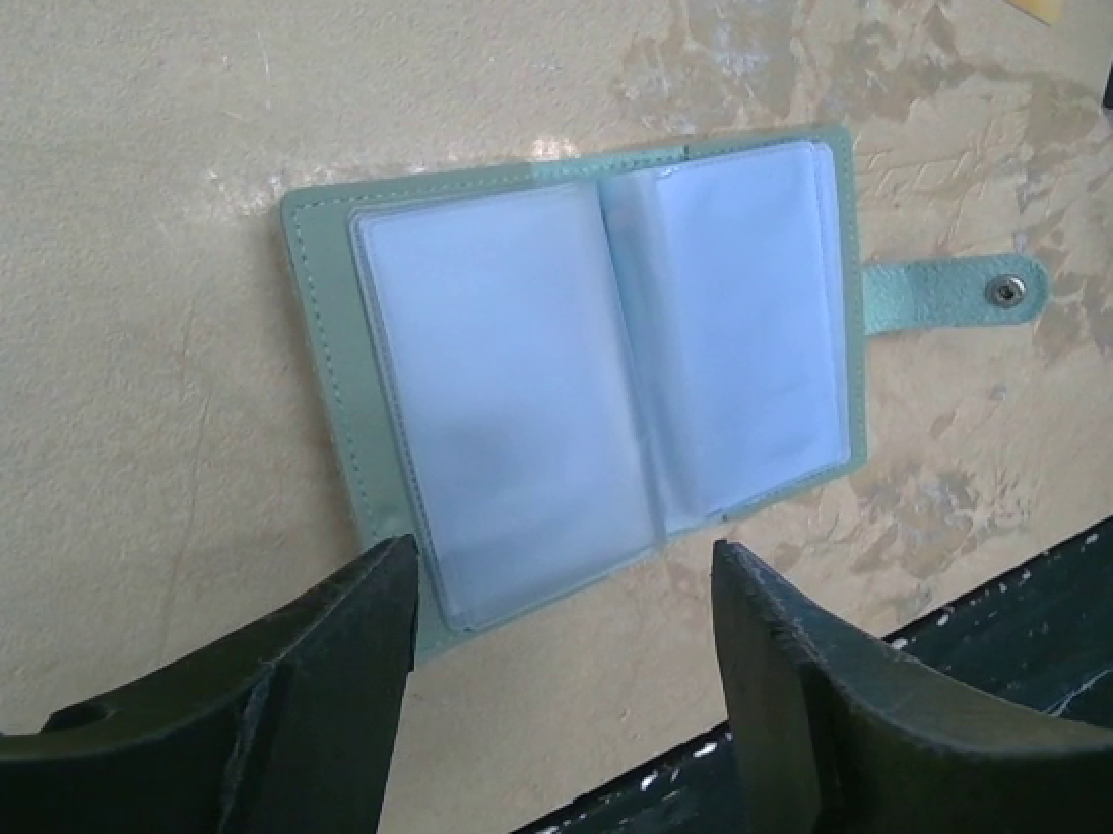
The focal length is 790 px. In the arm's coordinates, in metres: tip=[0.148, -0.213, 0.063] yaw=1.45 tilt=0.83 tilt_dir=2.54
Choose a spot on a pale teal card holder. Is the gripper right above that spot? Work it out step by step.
Pale teal card holder: at (585, 358)
Spot straight below the gripper: (494, 513)
Offset right in the image ~ 0.025 m
Offset up in the image ~ 0.034 m
Image right, in the arm's axes = (cos(yaw), sin(yaw)) = (cos(1.45), sin(1.45)) = (0.121, 0.993)
Image up, in the arm's axes = (-sin(yaw), cos(yaw)) = (-0.993, 0.121)
Move = offset right * image right + offset up * image up = 0.025 * (0.121, 0.993) + 0.034 * (-0.993, 0.121) = (-0.031, 0.029) m
Target = tip + move = (0.148, -0.213) + (-0.031, 0.029) = (0.117, -0.184) m
Length of the move = sqrt((-0.031)**2 + 0.029**2) = 0.042 m
Lined up (within 0.02 m)? 0.042 >= 0.02, so no
